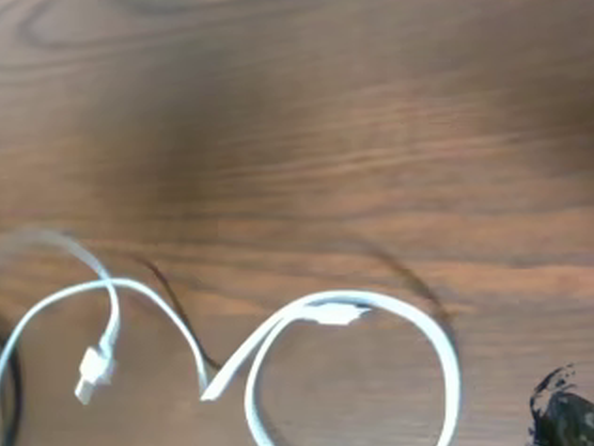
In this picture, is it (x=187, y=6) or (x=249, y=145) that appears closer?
(x=249, y=145)

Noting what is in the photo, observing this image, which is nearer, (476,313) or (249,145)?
(476,313)

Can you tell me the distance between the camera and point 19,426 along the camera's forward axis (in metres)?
0.392

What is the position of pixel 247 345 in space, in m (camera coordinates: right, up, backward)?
(-0.029, -0.069, -0.342)

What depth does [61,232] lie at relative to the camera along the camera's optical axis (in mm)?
425

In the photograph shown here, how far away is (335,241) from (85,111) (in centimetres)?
23.2

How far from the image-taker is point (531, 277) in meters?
0.294

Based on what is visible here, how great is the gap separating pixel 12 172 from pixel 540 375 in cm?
39.5

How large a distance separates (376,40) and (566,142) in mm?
119

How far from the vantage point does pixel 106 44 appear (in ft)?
1.500

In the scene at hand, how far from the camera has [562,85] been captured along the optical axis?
1.027 feet

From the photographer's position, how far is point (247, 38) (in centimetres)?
40.2

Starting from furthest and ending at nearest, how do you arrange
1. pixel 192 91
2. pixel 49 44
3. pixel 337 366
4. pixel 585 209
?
pixel 49 44 > pixel 192 91 > pixel 337 366 > pixel 585 209

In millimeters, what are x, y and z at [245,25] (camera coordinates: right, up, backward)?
(-35, 130, -404)

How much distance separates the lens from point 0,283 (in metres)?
0.436

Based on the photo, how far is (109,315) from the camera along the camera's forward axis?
386 mm

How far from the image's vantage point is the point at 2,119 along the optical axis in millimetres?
488

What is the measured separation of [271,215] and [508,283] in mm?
131

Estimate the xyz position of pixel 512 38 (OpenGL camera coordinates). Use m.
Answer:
(0.108, 0.093, -0.330)

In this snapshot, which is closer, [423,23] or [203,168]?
[423,23]

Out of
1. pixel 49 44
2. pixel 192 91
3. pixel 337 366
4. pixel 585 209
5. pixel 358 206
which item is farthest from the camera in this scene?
pixel 49 44

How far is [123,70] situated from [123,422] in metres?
0.250

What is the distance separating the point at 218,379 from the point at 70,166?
0.204 m
